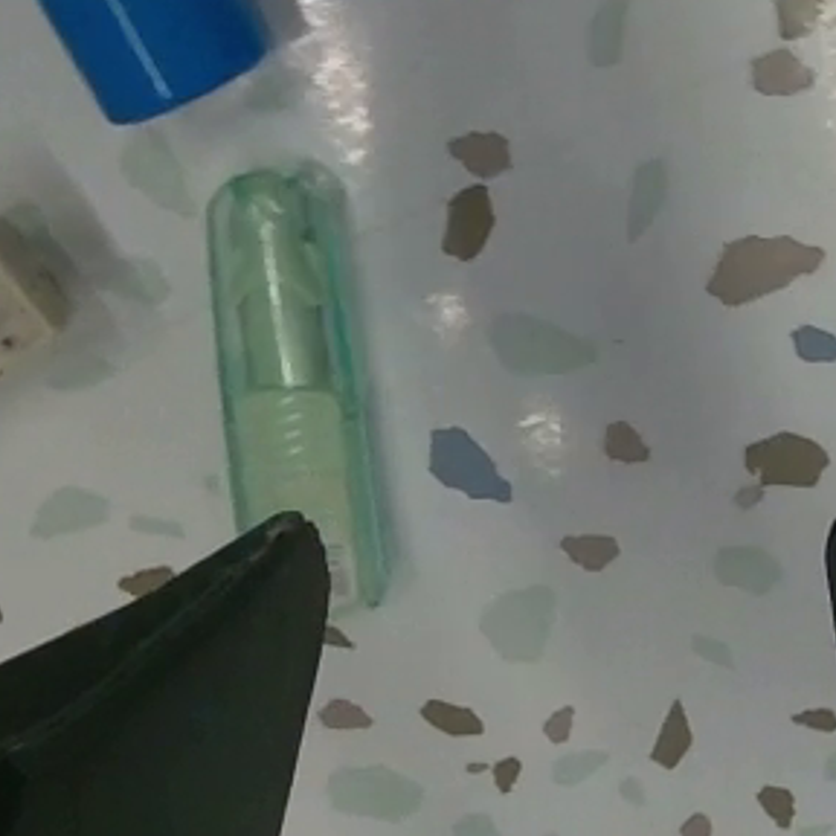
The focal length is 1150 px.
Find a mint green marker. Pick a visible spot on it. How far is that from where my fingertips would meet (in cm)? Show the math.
Where the fingertips would meet: pixel (572, 529), depth ~ 14.9 cm
Mint green marker: pixel (291, 373), depth ~ 19.7 cm
Forward = object depth - fingertip depth = 19.7 - 14.9 = 4.8 cm
Right of the fingertips ~ -4.9 cm
Down from the fingertips ~ -2.1 cm
Straight-line distance = sqrt(forward**2 + right**2 + down**2) = sqrt(4.8**2 + (-4.9)**2 + (-2.1)**2) = 7.2 cm
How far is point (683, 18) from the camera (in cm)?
18.5
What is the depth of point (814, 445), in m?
0.218
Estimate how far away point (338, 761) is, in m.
0.249
